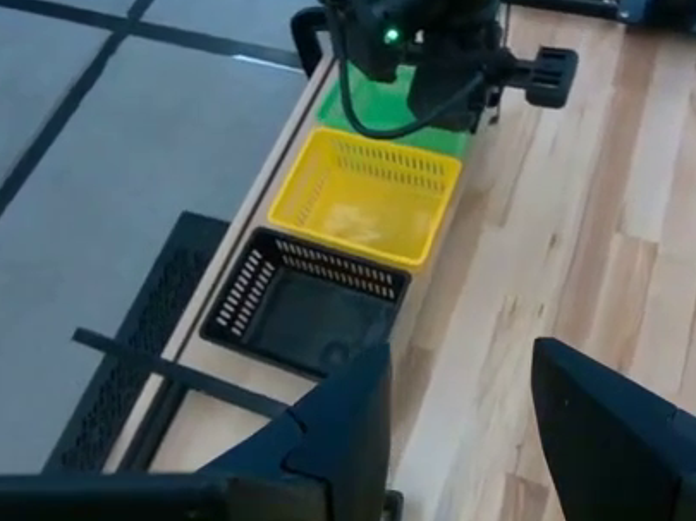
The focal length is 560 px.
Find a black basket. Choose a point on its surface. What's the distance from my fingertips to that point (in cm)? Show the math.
Where the fingertips would meet: pixel (461, 366), depth: about 11.0 cm
Black basket: pixel (310, 300), depth: about 54.8 cm
Ahead = object depth - fingertip depth = 54.8 - 11.0 = 43.8 cm
Right of the fingertips: about -10.7 cm
Down from the fingertips: about 1.2 cm
Distance = sqrt(ahead^2 + right^2 + down^2) = sqrt(43.8^2 + (-10.7)^2 + 1.2^2) = 45.1 cm
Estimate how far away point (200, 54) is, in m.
1.980
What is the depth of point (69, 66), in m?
2.025
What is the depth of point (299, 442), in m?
0.066
